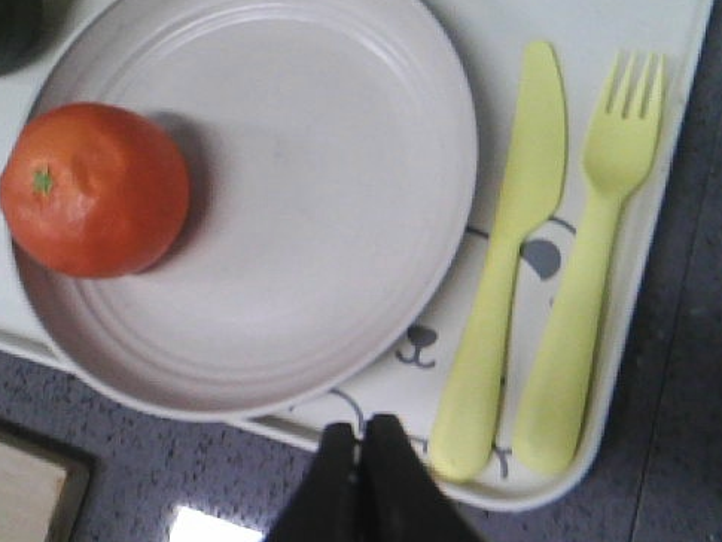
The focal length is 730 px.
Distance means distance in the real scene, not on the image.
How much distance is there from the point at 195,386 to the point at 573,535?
15.2 centimetres

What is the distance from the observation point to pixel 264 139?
1.052 feet

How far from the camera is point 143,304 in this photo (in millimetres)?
318

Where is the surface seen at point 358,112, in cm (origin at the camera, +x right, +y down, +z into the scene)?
(-0.1, -6.7, 31.2)

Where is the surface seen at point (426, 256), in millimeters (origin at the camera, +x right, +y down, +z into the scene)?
(26, -6, 290)

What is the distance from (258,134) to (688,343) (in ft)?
0.63

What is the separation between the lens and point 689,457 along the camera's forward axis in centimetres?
25.6

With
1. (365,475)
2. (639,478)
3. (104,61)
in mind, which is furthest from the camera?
(104,61)

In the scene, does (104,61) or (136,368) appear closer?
(136,368)

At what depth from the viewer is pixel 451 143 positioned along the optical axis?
296 millimetres

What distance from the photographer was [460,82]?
0.29 metres

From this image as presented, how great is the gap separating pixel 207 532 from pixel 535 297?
15.9 centimetres

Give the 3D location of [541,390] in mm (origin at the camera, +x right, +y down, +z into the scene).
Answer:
(65, 43, 264)

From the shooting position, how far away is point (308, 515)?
0.08 m

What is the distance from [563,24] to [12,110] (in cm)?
25.8

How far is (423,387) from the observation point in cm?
28.1

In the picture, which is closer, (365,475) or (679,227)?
(365,475)

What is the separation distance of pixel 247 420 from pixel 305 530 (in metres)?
0.21

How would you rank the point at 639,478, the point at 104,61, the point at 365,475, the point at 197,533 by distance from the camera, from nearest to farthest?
the point at 365,475
the point at 639,478
the point at 197,533
the point at 104,61

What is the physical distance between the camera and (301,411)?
11.42 inches

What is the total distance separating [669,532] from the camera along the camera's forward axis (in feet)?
0.83

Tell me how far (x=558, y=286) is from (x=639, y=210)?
0.130ft

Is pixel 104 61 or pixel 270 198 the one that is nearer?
pixel 270 198
